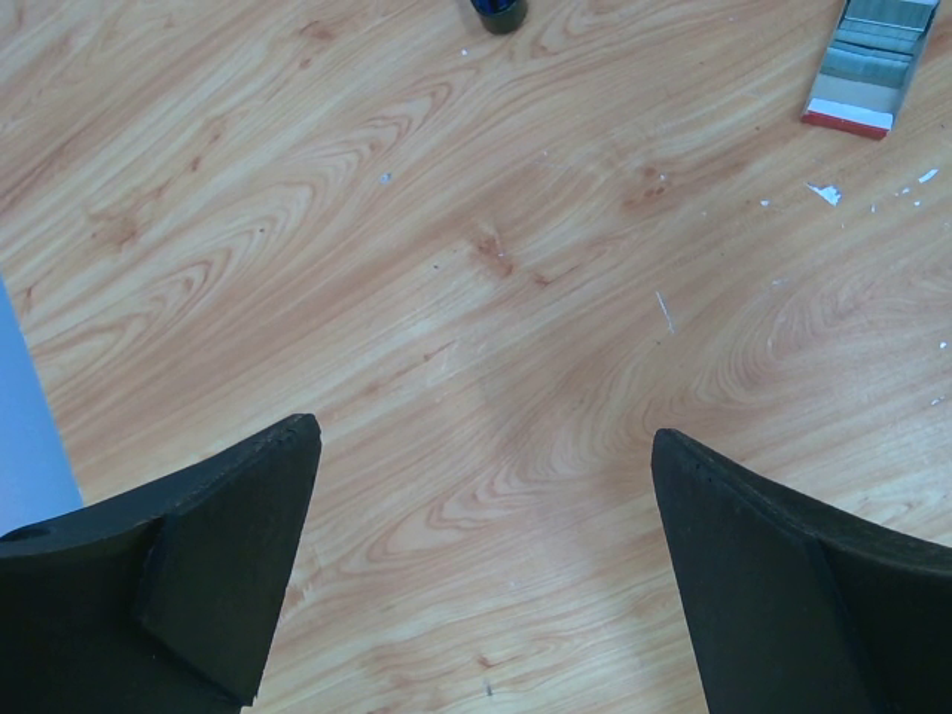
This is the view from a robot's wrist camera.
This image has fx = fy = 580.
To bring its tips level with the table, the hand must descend 16cm.
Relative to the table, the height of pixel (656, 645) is 0cm.
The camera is 31cm above the table.
